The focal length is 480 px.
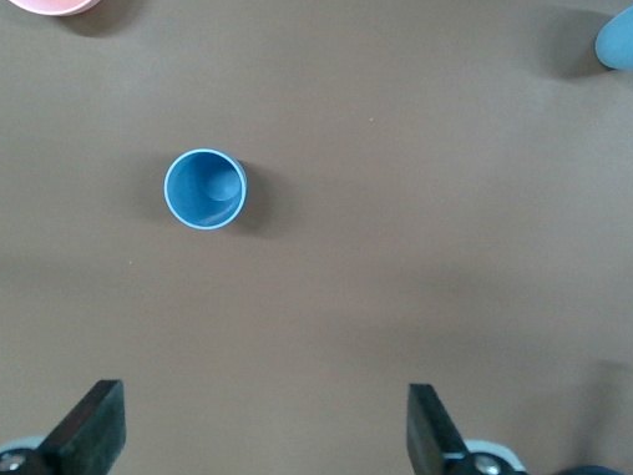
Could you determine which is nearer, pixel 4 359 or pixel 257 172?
pixel 257 172

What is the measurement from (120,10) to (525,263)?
56.5 centimetres

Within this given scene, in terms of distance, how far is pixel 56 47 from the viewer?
20.76 inches

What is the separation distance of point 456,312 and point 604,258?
0.641 feet

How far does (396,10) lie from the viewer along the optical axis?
53.5 cm

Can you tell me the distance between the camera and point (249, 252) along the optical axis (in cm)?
58.9

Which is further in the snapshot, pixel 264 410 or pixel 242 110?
pixel 264 410

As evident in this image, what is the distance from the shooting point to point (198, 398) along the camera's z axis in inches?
24.72

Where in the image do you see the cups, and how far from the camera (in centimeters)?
(206,190), 56.8 centimeters

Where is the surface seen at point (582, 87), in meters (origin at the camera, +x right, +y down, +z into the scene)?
(0.311, -0.175, 0.562)

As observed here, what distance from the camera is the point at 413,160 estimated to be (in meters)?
0.572

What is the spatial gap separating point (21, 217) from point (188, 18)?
0.310 m

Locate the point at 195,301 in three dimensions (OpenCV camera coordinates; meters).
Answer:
(-0.151, 0.079, 0.599)

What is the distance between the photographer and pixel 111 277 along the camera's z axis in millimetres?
588

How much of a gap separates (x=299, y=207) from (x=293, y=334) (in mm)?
162

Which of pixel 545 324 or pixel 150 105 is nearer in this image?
pixel 150 105

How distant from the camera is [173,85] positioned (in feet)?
1.778

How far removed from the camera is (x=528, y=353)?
0.632m
